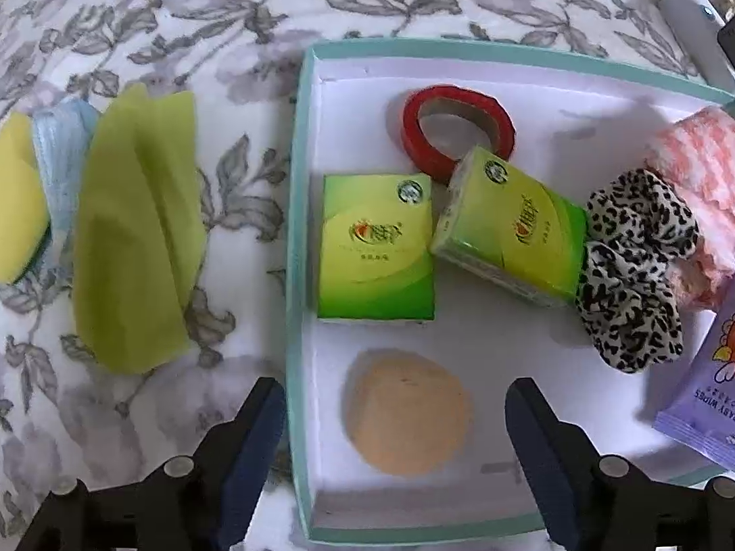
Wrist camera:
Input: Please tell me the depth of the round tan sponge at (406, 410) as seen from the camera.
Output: 16.4 centimeters.
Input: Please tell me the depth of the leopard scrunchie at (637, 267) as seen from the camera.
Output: 16.6 centimeters.
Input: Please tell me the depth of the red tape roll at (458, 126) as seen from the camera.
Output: 21.0 centimeters.
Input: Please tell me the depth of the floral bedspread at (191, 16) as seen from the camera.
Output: 23.1 centimeters.
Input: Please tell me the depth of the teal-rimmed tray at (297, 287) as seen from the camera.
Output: 16.5 centimeters.
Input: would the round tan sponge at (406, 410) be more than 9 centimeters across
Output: No.
